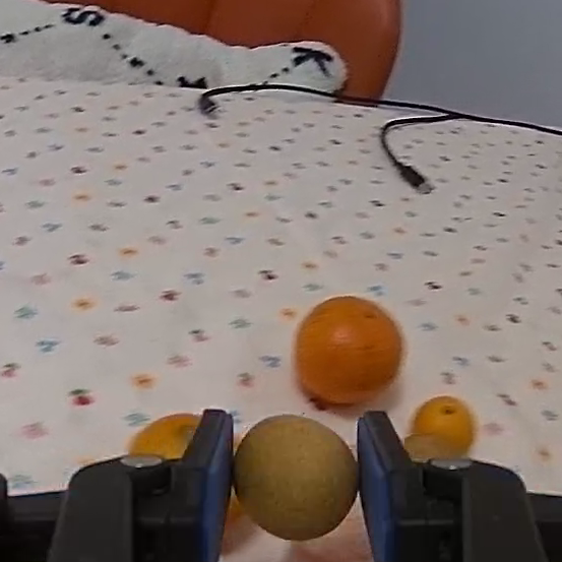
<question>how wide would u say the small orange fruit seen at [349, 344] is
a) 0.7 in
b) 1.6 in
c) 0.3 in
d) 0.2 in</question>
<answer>b</answer>
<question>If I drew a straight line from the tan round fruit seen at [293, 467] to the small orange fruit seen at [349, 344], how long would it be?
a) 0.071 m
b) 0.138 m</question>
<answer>b</answer>
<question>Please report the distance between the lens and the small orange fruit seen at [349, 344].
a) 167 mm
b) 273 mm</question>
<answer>b</answer>
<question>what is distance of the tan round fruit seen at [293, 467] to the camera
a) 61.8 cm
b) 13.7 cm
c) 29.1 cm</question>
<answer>b</answer>
